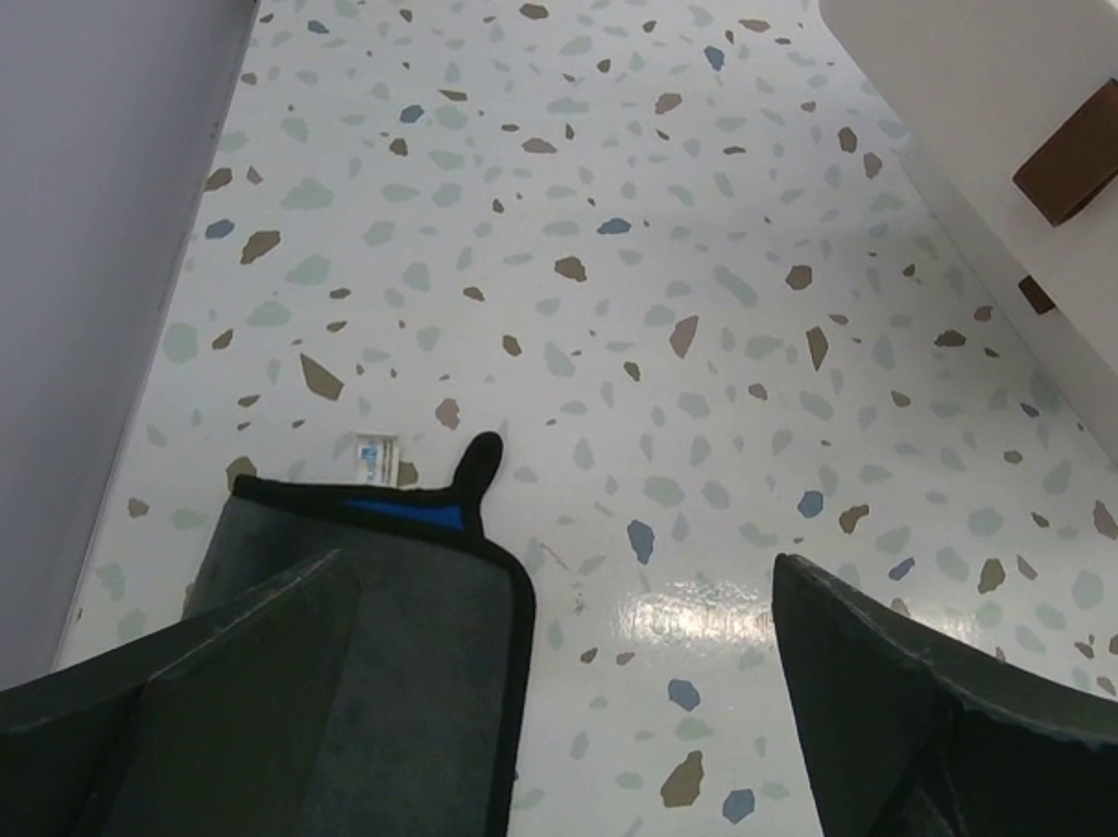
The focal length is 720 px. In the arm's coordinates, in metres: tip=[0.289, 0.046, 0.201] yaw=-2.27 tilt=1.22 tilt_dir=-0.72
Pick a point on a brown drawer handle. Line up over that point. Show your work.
Brown drawer handle: pixel (1109, 129)
Spot straight below the gripper: (558, 659)
Error right in the image ≈ 0.146 m
Error up in the image ≈ 0.119 m
Image right, in the arm's axes = (cos(yaw), sin(yaw)) = (cos(-2.27), sin(-2.27)) = (-0.644, -0.765)
Image up, in the arm's axes = (-sin(yaw), cos(yaw)) = (0.765, -0.644)
Move = error right * image right + error up * image up = 0.146 * (-0.644, -0.765) + 0.119 * (0.765, -0.644) = (-0.003, -0.188) m
New position = tip + move = (0.289, 0.046) + (-0.003, -0.188) = (0.286, -0.142) m
Length of the move = sqrt((-0.003)^2 + (-0.188)^2) = 0.188 m
Lined up before moving (within 0.02 m)? 0.188 >= 0.02, so no
